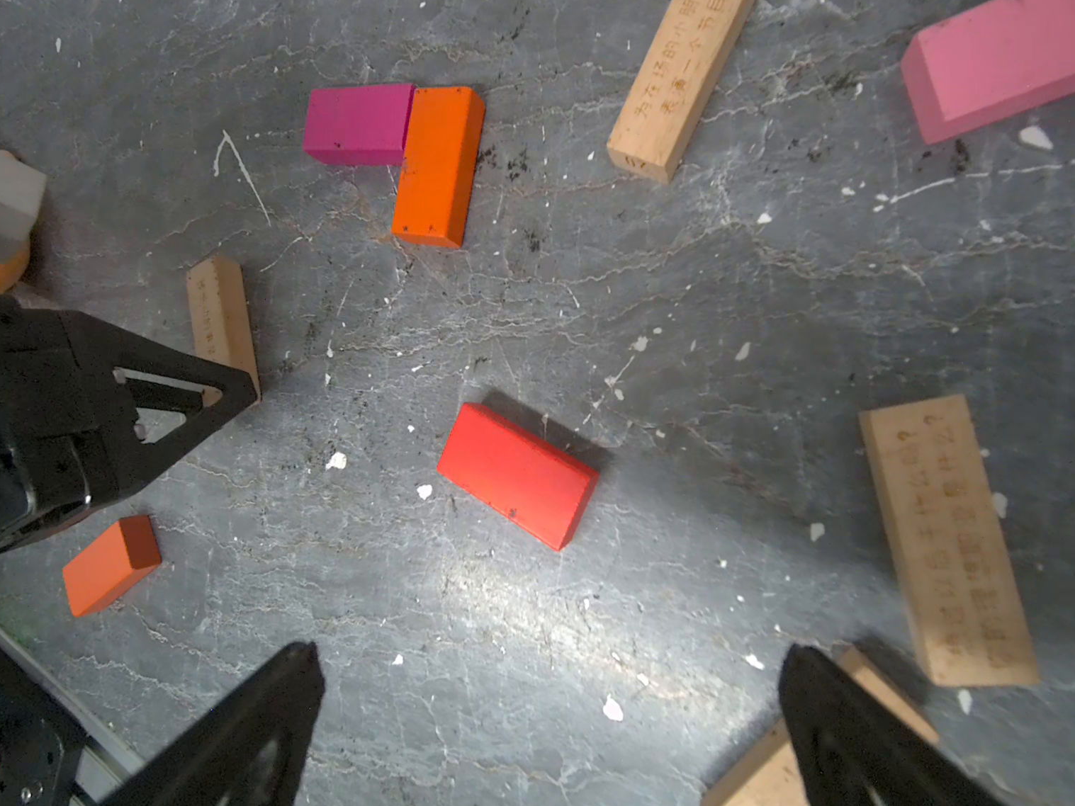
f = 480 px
In reality, the red block located at (500,463) is 3.1 centimeters wide.
Width-wise, the orange block located at (438,148) comes in at 3.0 centimeters.
Of the magenta block located at (358,118) and the red block located at (500,463), the one in front from the camera's view is the red block.
Lengthwise, the red block located at (500,463) comes in at around 6.1 centimeters.
